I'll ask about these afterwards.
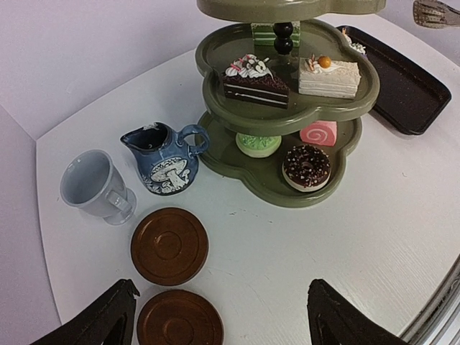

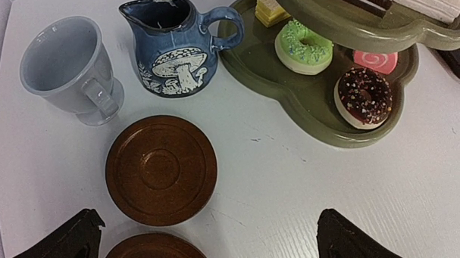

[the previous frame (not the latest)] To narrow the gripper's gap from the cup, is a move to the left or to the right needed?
left
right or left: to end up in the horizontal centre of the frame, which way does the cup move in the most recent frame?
right
